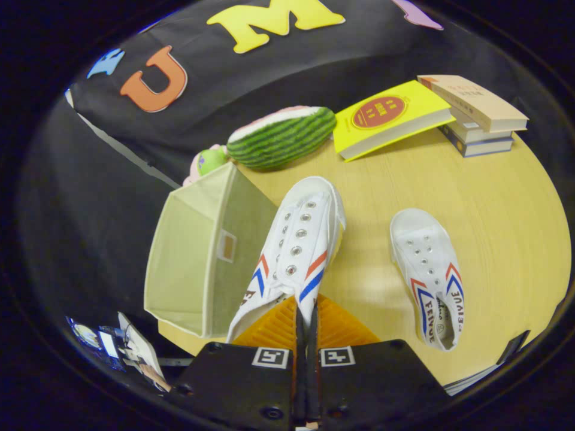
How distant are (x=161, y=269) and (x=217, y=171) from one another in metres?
0.226

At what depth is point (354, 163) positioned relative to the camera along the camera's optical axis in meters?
0.401

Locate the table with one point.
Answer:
(490, 209)

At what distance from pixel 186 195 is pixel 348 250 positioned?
0.333m

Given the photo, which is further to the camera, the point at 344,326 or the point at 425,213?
the point at 425,213

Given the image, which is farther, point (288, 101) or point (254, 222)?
point (288, 101)

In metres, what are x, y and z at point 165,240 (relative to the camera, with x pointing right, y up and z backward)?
(-0.238, -0.054, -0.317)

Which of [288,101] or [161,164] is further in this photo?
[161,164]

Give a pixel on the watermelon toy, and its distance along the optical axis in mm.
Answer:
(282, 136), 387 mm

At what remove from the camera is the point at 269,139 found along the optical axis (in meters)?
0.392

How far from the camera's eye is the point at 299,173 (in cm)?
46.5

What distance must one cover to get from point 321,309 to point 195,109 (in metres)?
0.795

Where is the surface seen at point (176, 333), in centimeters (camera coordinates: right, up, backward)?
(-33.5, -38.6, -37.6)

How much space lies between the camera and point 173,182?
0.962 meters

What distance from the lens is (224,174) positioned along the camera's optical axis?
301 millimetres

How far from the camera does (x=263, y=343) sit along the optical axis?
78 millimetres

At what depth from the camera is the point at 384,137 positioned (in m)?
0.324

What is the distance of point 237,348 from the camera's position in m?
0.064

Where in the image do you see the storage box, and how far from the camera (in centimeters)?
(203,251), 39.3 centimeters

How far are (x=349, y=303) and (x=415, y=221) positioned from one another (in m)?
0.171
